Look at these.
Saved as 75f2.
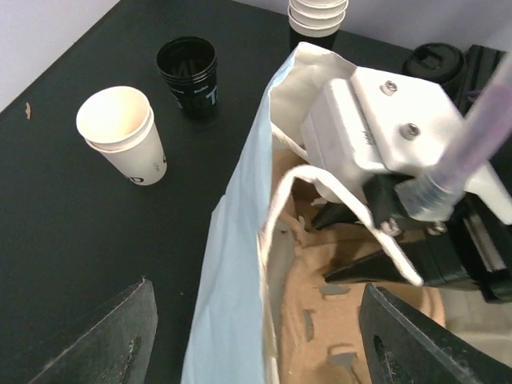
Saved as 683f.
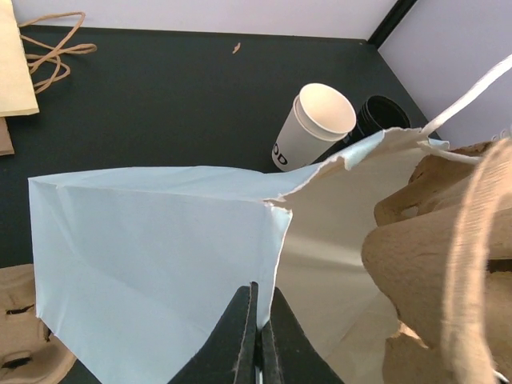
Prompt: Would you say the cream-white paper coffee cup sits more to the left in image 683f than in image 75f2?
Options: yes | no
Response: no

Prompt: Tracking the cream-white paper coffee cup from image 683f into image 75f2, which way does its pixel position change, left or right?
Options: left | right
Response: left

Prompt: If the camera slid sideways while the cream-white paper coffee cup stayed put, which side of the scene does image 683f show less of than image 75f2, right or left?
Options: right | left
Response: right

